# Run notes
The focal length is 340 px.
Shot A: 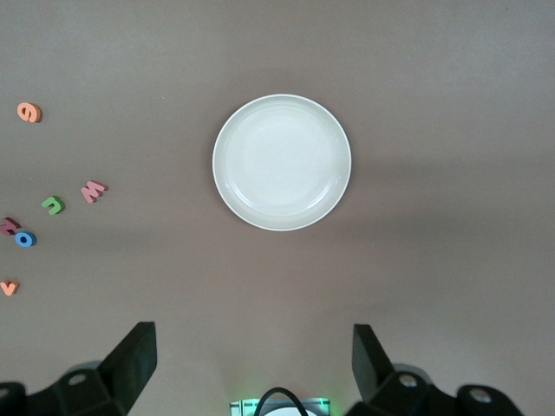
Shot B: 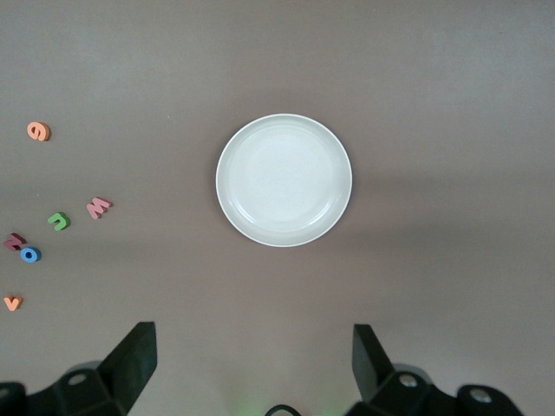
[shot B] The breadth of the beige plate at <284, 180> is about 200 millimeters.
